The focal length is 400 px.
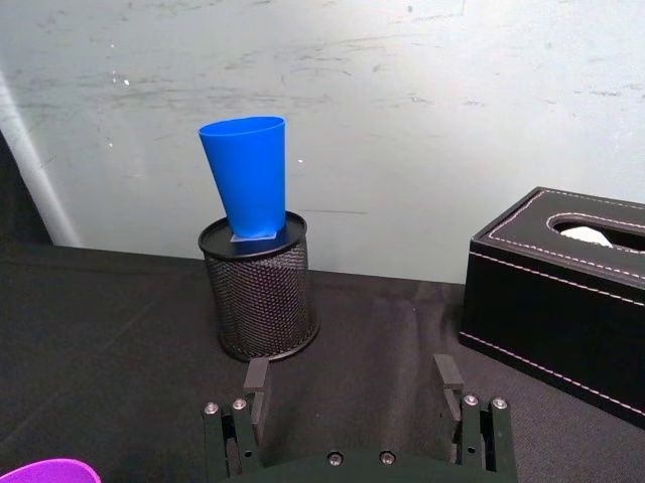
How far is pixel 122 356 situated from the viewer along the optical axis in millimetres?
337

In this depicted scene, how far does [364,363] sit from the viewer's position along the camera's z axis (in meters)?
0.31

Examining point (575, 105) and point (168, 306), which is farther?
point (575, 105)

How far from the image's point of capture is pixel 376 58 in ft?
1.84

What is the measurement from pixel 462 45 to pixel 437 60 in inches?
1.36

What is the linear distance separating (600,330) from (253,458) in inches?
8.76

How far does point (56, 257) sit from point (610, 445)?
1.981ft

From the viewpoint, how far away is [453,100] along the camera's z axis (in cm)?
55.4

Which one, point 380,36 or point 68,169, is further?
point 68,169

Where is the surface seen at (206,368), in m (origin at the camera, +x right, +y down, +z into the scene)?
(-0.093, 0.102, 0.317)

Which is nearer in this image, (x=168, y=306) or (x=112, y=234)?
(x=168, y=306)

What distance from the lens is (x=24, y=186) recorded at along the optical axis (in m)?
0.83

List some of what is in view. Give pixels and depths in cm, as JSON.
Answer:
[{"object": "blue cup", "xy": [247, 176], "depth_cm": 27.8}]

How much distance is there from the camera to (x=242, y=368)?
315 millimetres

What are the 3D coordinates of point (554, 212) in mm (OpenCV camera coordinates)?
(181, -23, 306)

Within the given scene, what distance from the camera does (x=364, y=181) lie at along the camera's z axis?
657 mm

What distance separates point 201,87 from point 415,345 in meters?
0.57

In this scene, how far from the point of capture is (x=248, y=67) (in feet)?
2.06
